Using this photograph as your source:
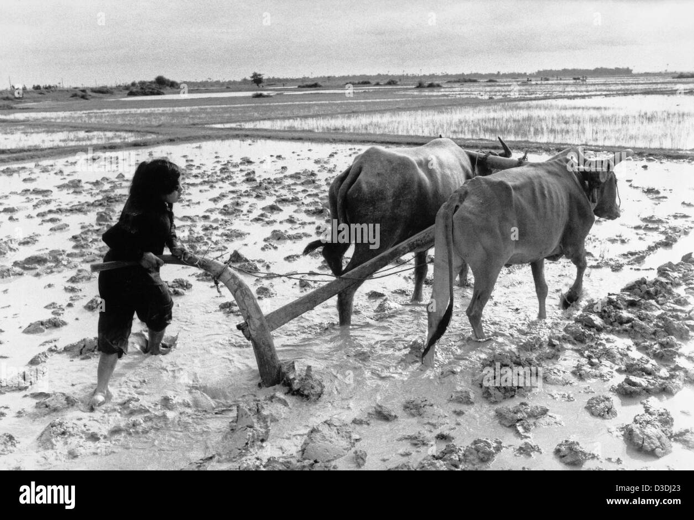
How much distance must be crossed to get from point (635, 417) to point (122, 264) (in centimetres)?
301

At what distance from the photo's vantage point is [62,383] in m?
3.85

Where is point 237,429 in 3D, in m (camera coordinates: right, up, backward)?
(-0.60, -0.94, -3.32)

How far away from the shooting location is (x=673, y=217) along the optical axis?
24.2 ft

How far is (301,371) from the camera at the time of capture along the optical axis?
4.01m

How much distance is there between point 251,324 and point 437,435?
4.19 feet

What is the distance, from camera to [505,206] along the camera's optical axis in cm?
407

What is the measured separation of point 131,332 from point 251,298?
4.42 ft

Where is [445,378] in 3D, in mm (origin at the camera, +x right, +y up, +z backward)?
(645, -777, -3946)

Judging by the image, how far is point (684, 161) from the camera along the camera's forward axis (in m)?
10.8

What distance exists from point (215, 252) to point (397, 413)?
347 cm

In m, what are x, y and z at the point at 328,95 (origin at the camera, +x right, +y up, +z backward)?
(-1.11, 9.75, -35.60)

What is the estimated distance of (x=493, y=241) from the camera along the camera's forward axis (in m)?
3.99

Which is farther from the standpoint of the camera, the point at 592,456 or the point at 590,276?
the point at 590,276

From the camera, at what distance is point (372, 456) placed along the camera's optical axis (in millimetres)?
3136

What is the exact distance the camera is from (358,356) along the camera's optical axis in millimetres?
4261

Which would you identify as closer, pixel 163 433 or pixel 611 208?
pixel 163 433

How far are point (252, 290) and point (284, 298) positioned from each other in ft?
1.31

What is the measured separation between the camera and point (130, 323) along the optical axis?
365cm

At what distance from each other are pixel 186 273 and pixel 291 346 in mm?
2031
